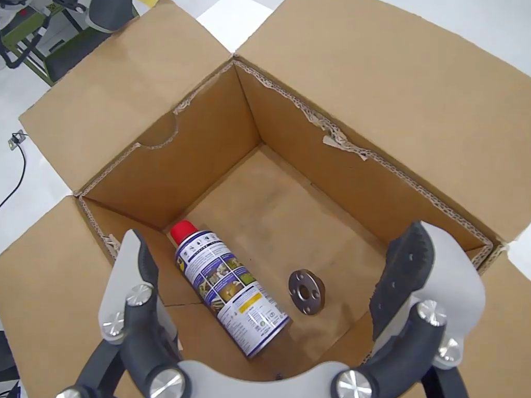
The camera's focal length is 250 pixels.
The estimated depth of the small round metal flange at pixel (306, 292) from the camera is 30.5 cm.
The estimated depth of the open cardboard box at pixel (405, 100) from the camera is 20.5 cm.
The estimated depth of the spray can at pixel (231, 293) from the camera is 28.4 cm.
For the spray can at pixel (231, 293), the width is 6.4 cm.
